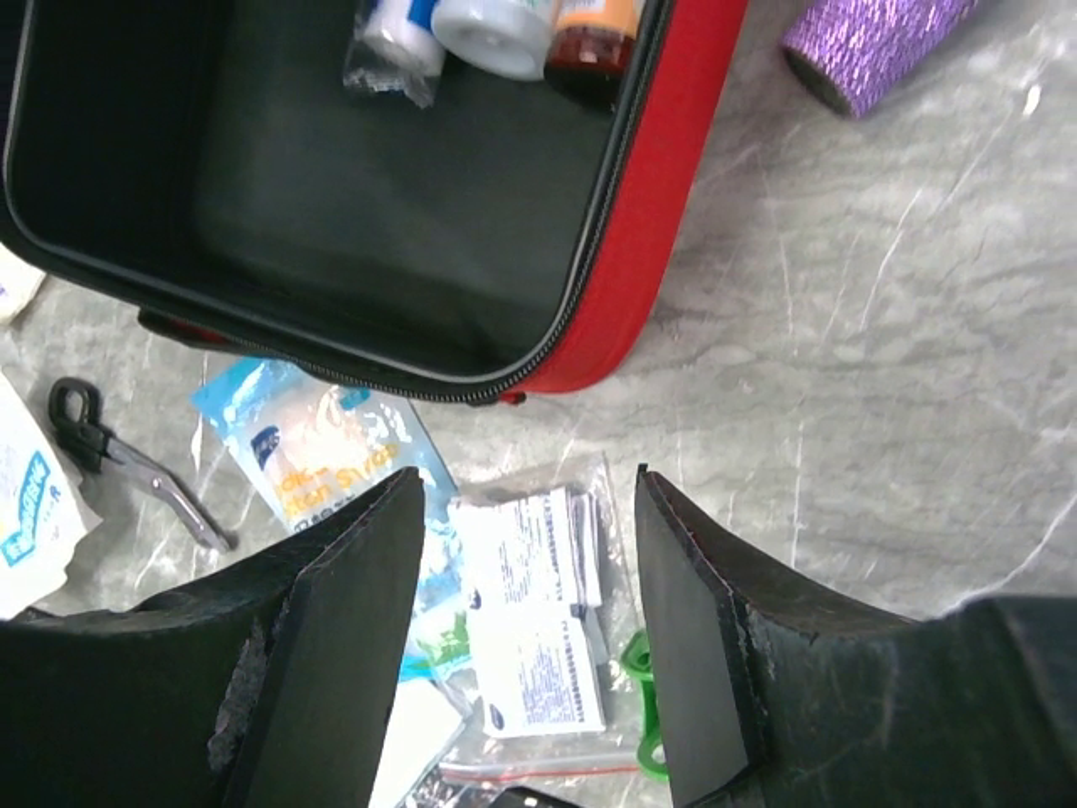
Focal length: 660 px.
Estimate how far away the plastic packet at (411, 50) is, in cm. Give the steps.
Real size ≈ 3.8 cm
Opposite edges: (350, 39), (445, 57)
Size in the image = sqrt((445 - 350)^2 + (57 - 39)^2) = 97 px
Distance from the camera = focal length * real size / size in the image = 660 * 3.8 / 97 = 25.9 cm
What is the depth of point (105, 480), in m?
0.359
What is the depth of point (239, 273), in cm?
31.6
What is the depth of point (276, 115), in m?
0.304
